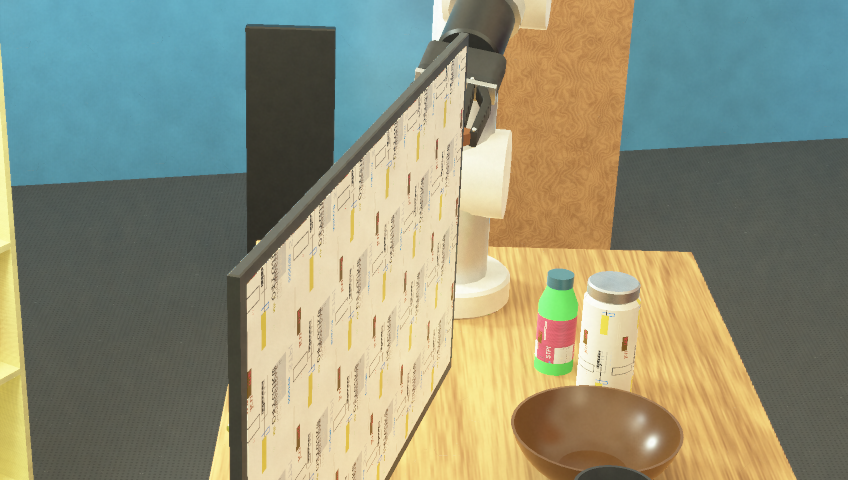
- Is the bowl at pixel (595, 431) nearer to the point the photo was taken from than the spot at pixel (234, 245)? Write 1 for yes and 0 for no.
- 1
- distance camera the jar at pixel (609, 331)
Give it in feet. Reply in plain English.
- The distance between the lens and the jar at pixel (609, 331) is 5.1 ft.
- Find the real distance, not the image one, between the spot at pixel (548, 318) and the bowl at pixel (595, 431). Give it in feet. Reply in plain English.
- The direct distance between the spot at pixel (548, 318) and the bowl at pixel (595, 431) works out to 0.5 ft.
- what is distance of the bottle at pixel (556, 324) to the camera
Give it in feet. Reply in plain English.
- In camera coordinates, the bottle at pixel (556, 324) has a depth of 5.4 ft.
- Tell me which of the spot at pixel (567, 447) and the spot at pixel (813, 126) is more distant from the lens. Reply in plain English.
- Comparing how far the spot at pixel (567, 447) and the spot at pixel (813, 126) are from the camera, the farther is the spot at pixel (813, 126).
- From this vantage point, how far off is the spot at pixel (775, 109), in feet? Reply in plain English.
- The distance between the lens and the spot at pixel (775, 109) is 17.1 ft.
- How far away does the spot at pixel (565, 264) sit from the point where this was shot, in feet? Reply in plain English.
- The camera sees the spot at pixel (565, 264) at a depth of 6.4 ft.
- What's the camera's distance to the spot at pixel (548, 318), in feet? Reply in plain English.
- Along the camera's viewing axis, the spot at pixel (548, 318) is 5.4 ft out.
